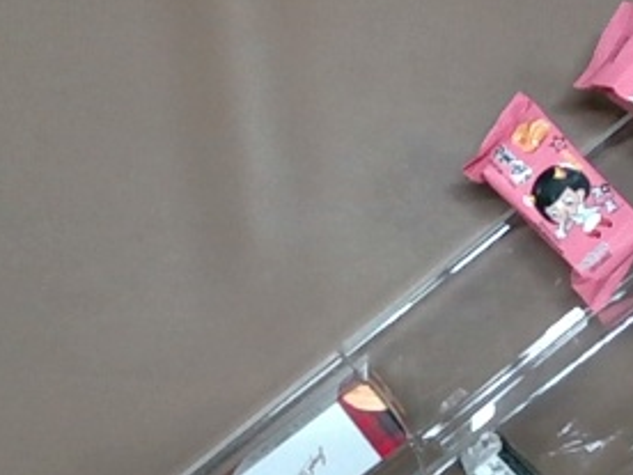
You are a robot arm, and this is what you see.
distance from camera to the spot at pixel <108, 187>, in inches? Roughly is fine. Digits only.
23
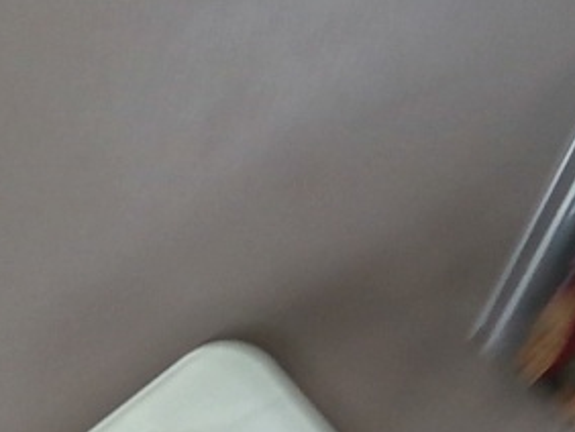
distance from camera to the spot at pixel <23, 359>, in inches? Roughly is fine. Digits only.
17
